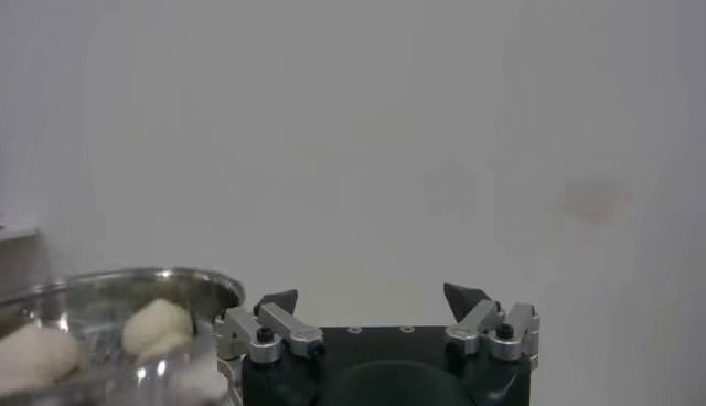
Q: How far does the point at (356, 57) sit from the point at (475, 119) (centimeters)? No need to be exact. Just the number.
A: 21
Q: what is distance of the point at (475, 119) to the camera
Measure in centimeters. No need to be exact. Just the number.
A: 54
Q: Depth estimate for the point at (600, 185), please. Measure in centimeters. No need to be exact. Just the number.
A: 50
